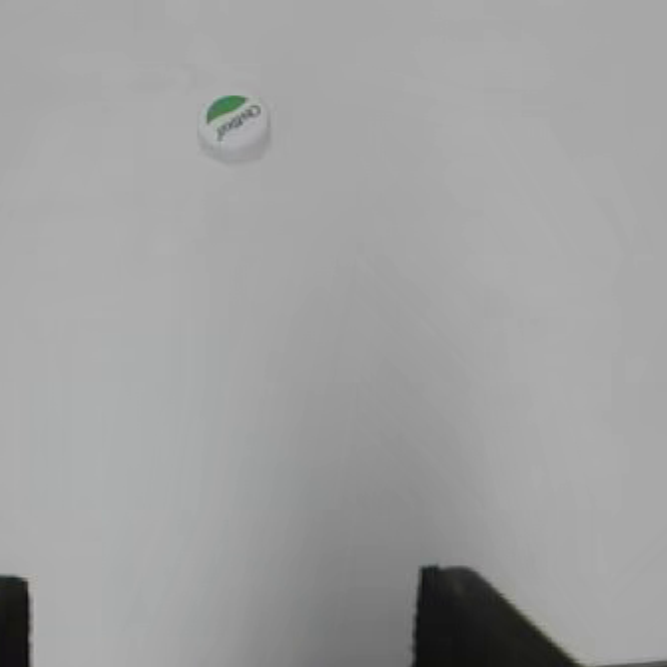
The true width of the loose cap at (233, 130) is 3.1 cm.
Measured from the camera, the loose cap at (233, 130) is 42.4 cm away.
